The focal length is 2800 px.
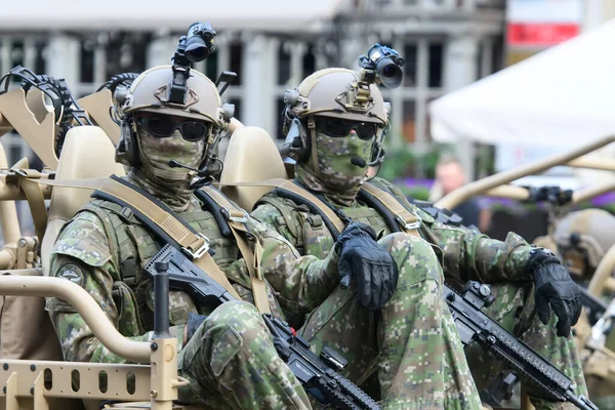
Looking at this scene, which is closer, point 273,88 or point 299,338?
point 299,338

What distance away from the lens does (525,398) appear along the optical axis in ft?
35.7

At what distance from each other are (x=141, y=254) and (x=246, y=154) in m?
2.25

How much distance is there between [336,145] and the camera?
1134 cm

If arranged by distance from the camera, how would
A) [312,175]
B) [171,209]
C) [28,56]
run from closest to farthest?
[171,209] → [312,175] → [28,56]

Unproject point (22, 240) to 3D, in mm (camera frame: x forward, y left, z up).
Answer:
(10336, 1055, -131)

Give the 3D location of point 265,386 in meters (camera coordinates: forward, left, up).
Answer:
(8.09, 0.12, -0.53)

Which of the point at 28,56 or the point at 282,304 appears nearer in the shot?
the point at 282,304

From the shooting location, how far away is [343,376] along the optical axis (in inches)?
363

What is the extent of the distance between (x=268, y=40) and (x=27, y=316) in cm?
2678

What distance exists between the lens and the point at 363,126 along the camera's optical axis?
37.3 feet

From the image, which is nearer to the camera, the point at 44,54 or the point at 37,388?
the point at 37,388

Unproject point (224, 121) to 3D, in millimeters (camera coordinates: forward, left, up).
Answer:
(9883, 292, 295)

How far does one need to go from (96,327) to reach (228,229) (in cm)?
199

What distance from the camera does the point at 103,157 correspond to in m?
10.4

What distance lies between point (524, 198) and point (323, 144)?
370cm

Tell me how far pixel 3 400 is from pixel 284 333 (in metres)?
1.03

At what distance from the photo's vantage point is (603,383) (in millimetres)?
14422

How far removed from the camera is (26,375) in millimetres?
8297

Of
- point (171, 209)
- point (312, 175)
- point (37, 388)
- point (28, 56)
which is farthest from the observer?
point (28, 56)

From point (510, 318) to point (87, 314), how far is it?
3282 millimetres

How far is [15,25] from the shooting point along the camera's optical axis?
25.2 m

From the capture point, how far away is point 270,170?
1170cm
